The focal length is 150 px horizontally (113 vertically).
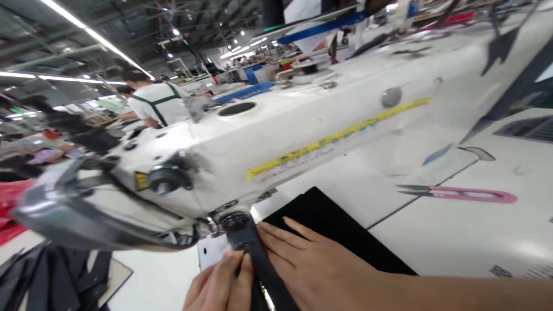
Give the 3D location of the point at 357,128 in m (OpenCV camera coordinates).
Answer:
(0.063, -0.028, 0.128)

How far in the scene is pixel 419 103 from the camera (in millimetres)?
143

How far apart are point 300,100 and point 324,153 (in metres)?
0.058

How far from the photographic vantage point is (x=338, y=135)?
12.3 cm

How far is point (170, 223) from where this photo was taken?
10.4cm

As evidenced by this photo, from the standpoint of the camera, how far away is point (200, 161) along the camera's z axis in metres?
0.086

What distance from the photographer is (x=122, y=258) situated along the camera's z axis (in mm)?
245

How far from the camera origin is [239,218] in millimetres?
132

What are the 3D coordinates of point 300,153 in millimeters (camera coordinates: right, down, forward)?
(18, -2, 117)

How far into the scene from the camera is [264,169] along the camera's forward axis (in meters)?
0.110

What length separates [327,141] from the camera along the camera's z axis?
122 mm

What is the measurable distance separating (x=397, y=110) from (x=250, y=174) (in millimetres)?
137

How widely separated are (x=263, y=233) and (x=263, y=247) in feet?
0.074

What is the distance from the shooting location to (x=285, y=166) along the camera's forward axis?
11.9 centimetres

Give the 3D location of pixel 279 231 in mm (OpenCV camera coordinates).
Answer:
(3, 136, 212)
